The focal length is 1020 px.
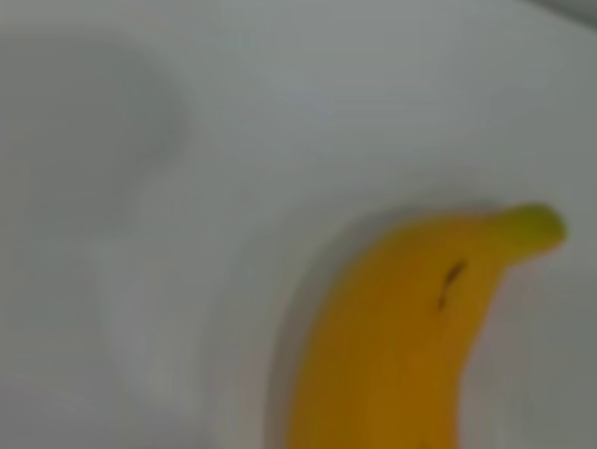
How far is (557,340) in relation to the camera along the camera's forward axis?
0.941ft

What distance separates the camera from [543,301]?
11.36 inches

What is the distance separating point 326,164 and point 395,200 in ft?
0.069

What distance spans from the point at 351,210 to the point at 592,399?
87 mm

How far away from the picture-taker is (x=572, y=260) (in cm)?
29.6

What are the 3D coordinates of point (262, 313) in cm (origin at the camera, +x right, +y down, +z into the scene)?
(-0.9, 2.1, 24.2)

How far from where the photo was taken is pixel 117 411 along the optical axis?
220mm

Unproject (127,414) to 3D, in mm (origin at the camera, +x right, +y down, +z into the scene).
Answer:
(-37, 41, 221)

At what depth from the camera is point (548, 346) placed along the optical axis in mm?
285

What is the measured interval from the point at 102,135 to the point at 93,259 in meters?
0.030

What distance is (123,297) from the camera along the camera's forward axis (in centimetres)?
22.8

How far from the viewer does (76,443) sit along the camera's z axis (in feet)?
0.702

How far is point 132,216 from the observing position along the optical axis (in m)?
0.235

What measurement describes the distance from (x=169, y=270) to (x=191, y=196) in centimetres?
2.0

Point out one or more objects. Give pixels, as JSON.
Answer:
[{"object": "banana", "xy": [398, 426]}]
